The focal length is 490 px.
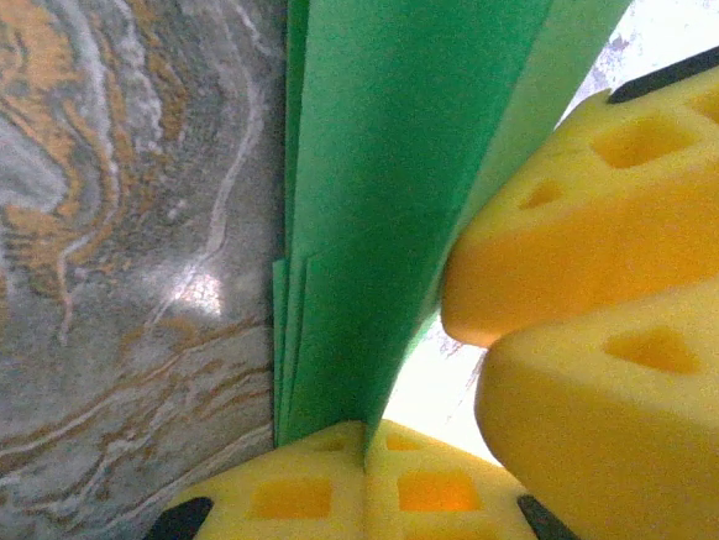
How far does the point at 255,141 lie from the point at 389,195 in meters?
0.02

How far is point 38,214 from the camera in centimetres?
4.4

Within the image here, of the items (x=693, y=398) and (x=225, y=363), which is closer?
(x=693, y=398)

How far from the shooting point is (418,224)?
6.5 cm

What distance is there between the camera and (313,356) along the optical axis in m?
0.07

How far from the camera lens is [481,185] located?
60 mm

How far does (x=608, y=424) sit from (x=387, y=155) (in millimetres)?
39

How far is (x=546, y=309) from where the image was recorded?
0.194 feet

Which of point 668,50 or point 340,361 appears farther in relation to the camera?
point 668,50

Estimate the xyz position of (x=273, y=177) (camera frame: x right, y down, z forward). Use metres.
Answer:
(-0.011, -0.012, 0.064)

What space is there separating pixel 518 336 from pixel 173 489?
0.05 metres

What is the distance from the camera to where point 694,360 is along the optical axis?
3.7cm

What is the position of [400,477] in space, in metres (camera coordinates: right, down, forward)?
(0.006, 0.030, 0.069)

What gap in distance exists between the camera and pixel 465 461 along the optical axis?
0.235ft

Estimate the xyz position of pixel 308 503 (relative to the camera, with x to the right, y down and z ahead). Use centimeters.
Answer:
(-0.7, 3.3, 6.9)

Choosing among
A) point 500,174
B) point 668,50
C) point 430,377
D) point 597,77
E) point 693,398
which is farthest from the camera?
point 668,50

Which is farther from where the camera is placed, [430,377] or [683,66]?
[430,377]

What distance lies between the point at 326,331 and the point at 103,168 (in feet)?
0.13

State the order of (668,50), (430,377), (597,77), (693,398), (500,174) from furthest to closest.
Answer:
(668,50)
(597,77)
(430,377)
(500,174)
(693,398)

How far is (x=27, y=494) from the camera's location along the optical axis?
50 millimetres

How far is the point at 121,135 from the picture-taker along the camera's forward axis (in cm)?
4.7
